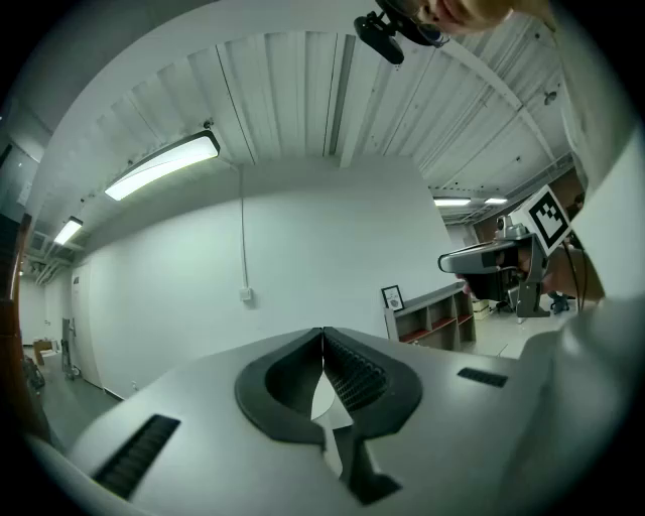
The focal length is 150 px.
What distance is the surface at (395, 281) from the camera at (m)?
Answer: 1.18 meters.
Identify whichever of the surface at (267, 254) and the surface at (348, 184) lies farther from the camera.
Answer: The surface at (348, 184).
which is deeper the surface at (364, 150) or the surface at (265, 303)
Answer: The surface at (364, 150).
From the camera's point of view, is the surface at (430, 245) more than 0.55 meters away?
Answer: Yes.
What's the camera depth reading for the surface at (233, 172) (m)?
Answer: 1.31 meters.
how far away is the surface at (348, 184) from the surface at (395, 281)
Report lengths in m.
Answer: 0.99 meters.
